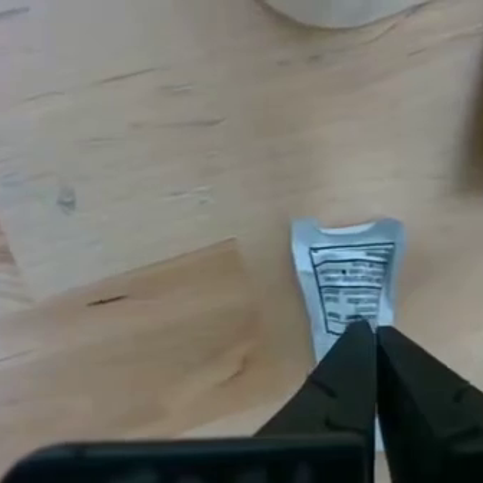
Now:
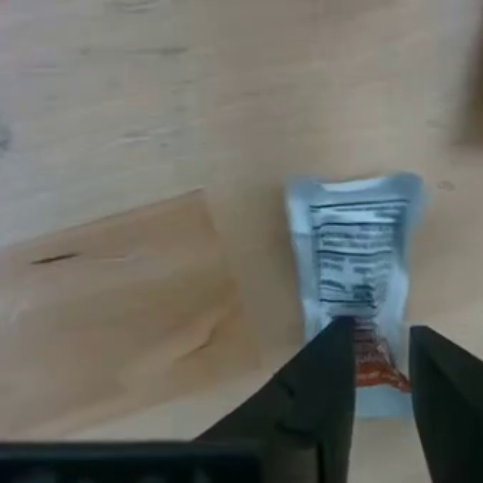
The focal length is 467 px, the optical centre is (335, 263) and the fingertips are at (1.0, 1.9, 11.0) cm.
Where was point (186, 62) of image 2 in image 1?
[217, 132]
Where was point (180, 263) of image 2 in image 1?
[213, 303]
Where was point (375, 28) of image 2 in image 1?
[378, 98]
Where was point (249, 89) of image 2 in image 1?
[272, 152]
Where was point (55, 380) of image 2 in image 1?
[104, 407]
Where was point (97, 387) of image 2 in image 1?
[141, 412]
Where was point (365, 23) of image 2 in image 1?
[369, 94]
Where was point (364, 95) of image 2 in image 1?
[367, 154]
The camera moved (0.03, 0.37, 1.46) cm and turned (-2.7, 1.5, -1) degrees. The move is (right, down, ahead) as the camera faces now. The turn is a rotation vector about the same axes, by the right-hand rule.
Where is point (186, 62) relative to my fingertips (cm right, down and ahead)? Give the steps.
In image 1: (217, 132)
Lens distortion: small
With the camera's turn undone = (217, 132) rotated by (2.7, -1.5, 1) degrees = (205, 105)
Shift in y = 105 - 62 = 43 px
Pixels from centre = 105 - 263 = -158 px
Depth = (focal length × move down - pixels from centre × move ahead) / shift = (467 × 0.37 - (-158) × 1.46) / 43 = (172.79 - (-230.68)) / 43 = 403.47 / 43 = 9.4 cm
Right of the camera = (x - centre x) × depth / focal length = (186 - 335) × 9.4 / 467 = -3.0 cm
Down from the camera = (y - centre y) × depth / focal length = (62 - 263) × 9.4 / 467 = -4.0 cm
From the fingertips = (right, down, depth) - fingertips = (-3.0, -4.0, 9.4) - (1.0, 1.9, 11.0) = (-4.0, -5.9, -1.6) cm
Between the fingers? no
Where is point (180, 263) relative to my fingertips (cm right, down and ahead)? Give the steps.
In image 1: (213, 303)
Lens distortion: small
With the camera's turn undone = (213, 303) rotated by (2.7, -1.5, 1) degrees = (200, 279)
Shift in x = 200 - 180 = 20 px
Pixels from centre = 200 - 335 = -135 px
Depth = (focal length × move right - pixels from centre × move ahead) / shift = (467 × 0.03 - (-135) × 1.46) / 20 = (14.01 - (-197.1)) / 20 = 211.11 / 20 = 10.6 cm
Right of the camera = (x - centre x) × depth / focal length = (180 - 335) × 10.6 / 467 = -3.5 cm
Down from the camera = (y - centre y) × depth / focal length = (263 - 263) × 10.6 / 467 = 0.0 cm
From the fingertips = (right, down, depth) - fingertips = (-3.5, 0.0, 10.6) - (1.0, 1.9, 11.0) = (-4.5, -1.9, -0.4) cm
Between the fingers? no
